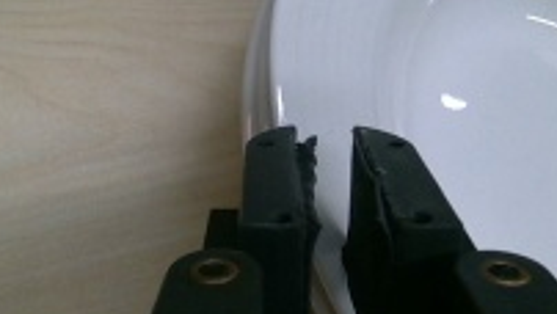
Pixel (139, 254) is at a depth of 14.8 cm.
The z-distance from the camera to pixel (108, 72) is 16.6 cm.
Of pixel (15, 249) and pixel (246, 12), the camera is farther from pixel (246, 12).
